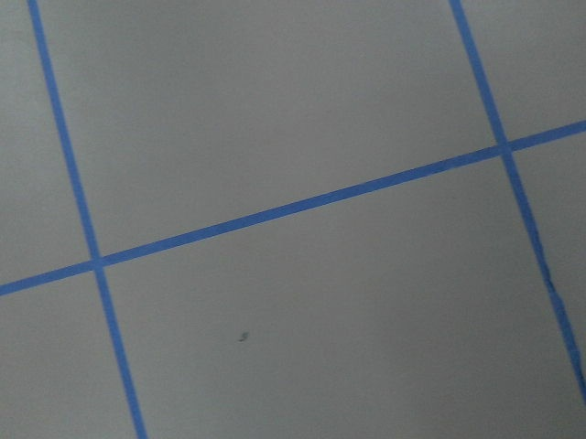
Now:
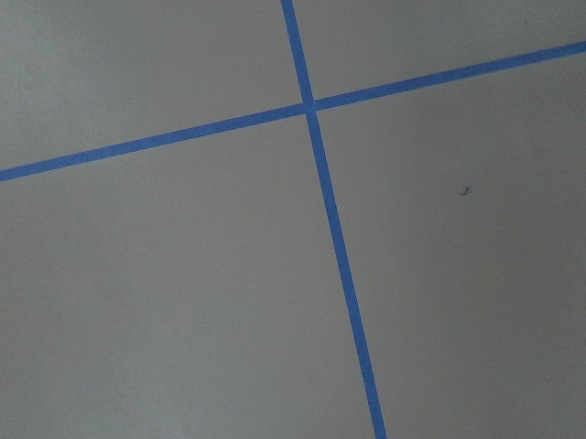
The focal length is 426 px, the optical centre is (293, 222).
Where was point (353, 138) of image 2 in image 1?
[138, 291]
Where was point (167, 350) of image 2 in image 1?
out of view
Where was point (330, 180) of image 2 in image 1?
[118, 331]
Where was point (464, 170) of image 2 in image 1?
[240, 317]
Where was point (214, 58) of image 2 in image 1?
[13, 223]
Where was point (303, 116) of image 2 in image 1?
[91, 273]
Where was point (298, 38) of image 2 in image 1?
[85, 201]
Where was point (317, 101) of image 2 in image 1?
[104, 258]
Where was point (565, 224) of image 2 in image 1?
[339, 366]
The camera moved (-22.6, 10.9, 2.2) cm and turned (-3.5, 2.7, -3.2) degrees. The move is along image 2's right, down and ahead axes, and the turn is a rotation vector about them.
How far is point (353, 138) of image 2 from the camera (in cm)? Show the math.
Match in image 1: (138, 291)
Lens distortion: small
Corrected for the turn = (138, 291) rotated by (3.5, -2.7, 3.2) degrees = (113, 256)
Parallax in x = 113 - 353 = -240 px
Pixels from centre = 113 - 293 = -180 px
Depth = (focal length * move right - pixels from centre * move ahead) / parallax = (426 * (-22.6) - (-180) * 2.2) / (-240) = (-9627.6 - (-396)) / (-240) = -9231.6 / (-240) = 38.5 cm
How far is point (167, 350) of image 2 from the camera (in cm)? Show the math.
Match in image 1: out of view, so can't triangulate
Depth ~ 39.1 cm
